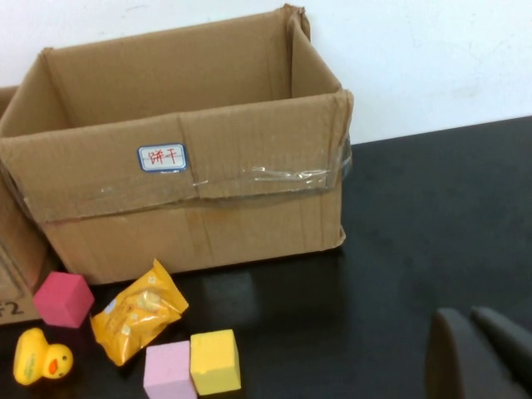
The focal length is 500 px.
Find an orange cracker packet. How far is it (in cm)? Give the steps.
Position in the image: (152, 302)
Edge pixels: (120, 292), (156, 336)
Span in pixels = √((156 − 120)² + (336 − 292)²) = 57 px
Real span ≈ 5.3 cm
Distance = focal length × real span ÷ span in pixels = 500 × 5.3 ÷ 57 = 46.5 cm
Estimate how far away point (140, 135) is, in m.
0.401
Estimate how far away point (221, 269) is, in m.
0.526
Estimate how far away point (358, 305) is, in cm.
47.6
